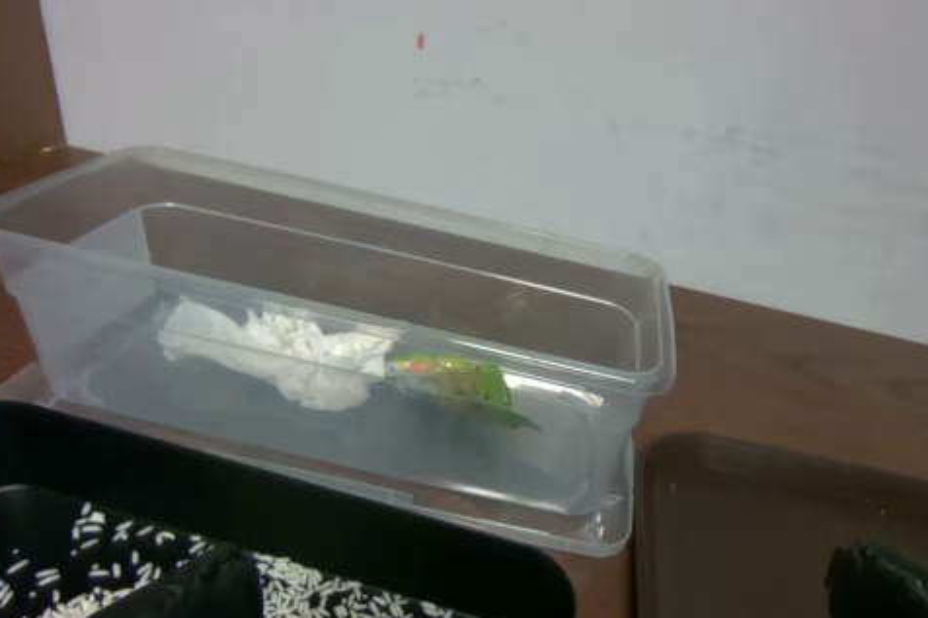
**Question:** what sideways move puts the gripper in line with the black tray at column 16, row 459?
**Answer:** 23 centimeters to the left

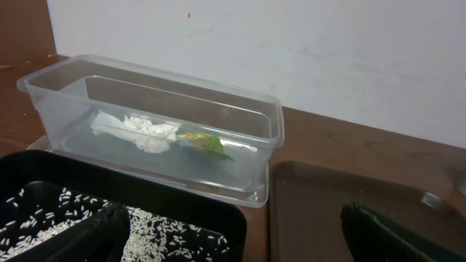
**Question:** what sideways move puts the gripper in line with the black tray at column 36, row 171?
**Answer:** 24 centimeters to the left

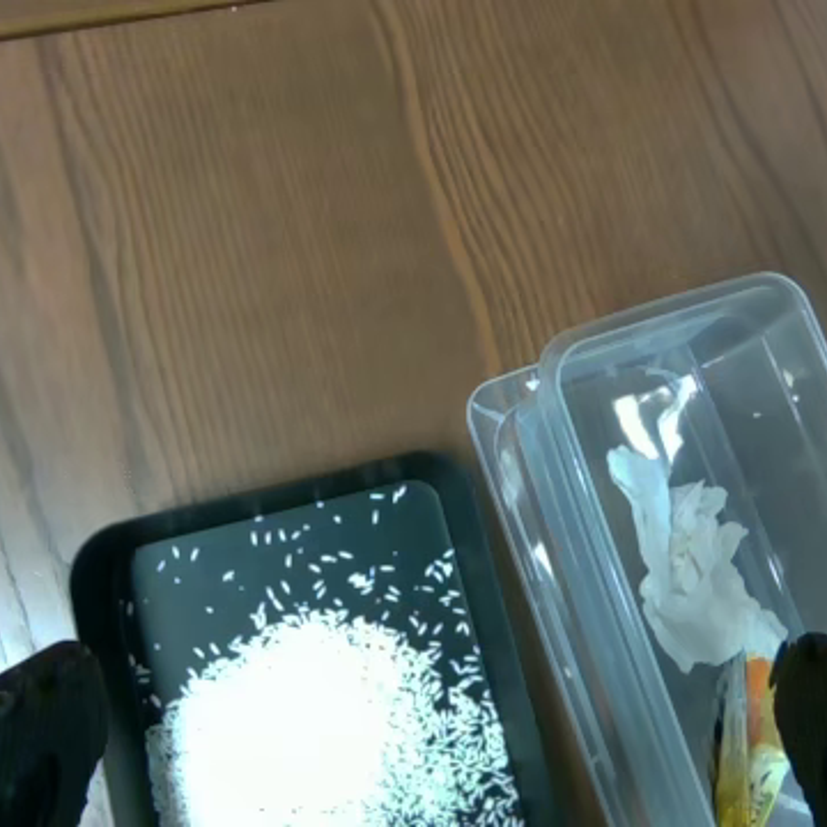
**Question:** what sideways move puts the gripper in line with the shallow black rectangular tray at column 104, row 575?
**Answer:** 16 centimeters to the left

